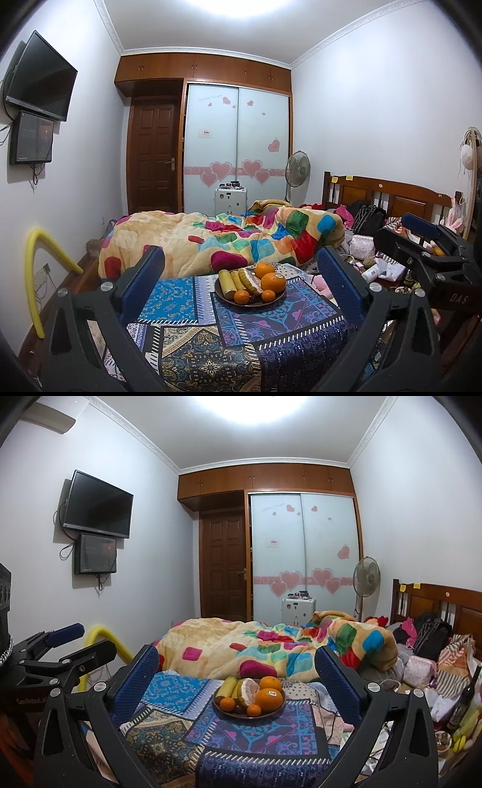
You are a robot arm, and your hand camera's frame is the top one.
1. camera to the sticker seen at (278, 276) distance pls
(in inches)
about 17.1 in
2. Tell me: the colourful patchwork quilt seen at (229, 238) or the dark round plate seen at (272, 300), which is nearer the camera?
the dark round plate
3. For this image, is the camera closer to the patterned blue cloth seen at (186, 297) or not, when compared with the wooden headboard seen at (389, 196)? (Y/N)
Y
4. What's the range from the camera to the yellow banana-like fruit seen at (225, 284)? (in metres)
about 0.431 m
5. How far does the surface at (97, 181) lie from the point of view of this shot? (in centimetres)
about 164.8 cm
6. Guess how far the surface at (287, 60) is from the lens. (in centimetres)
about 222.6 cm
